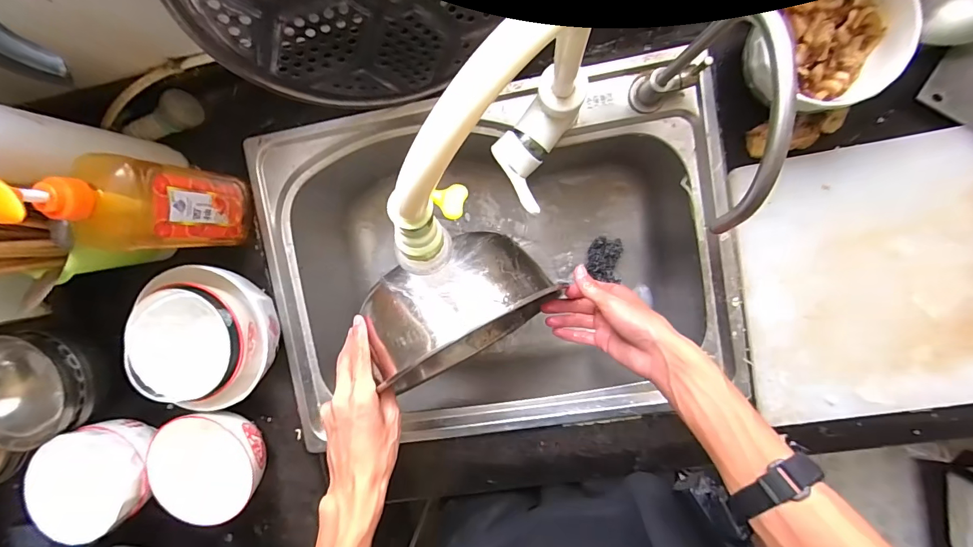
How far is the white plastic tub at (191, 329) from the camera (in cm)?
52.2
